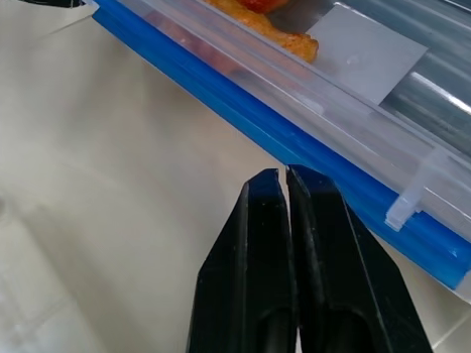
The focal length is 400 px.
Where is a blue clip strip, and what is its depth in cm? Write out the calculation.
Location: (280, 136)
Edges: (95, 13), (468, 271)
Apparent size = √((468 - 95)² + (271 - 13)²) = 454 px
Real size ≈ 15.2 cm
Distance from the camera = focal length × real size / apparent size = 400 × 15.2 / 454 = 13.4 cm
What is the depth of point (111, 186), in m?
0.20
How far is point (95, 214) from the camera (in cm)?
19.3
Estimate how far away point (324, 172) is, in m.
0.12
